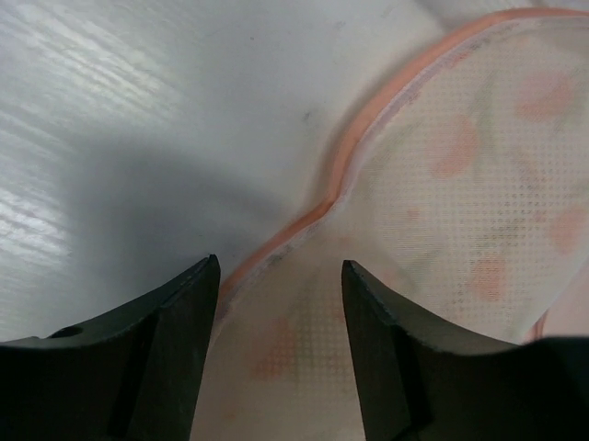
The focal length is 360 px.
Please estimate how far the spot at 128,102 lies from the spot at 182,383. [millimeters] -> Best guess: 96 mm.
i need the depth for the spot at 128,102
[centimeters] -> 12.7 cm, roughly.
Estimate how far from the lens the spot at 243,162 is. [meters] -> It's about 0.149 m away.
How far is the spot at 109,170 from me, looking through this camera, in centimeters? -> It's roughly 12.9 cm from the lens.
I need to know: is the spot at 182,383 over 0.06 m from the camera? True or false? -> true
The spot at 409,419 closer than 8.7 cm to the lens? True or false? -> true
